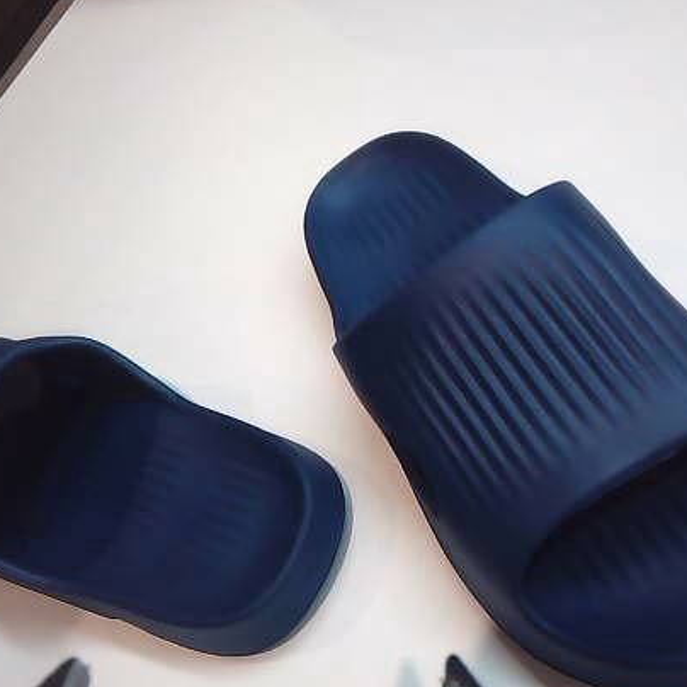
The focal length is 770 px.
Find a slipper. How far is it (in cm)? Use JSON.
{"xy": [641, 512], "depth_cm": 23.6}
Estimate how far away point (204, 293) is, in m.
0.42
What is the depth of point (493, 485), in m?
0.23
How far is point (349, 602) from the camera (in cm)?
28.8
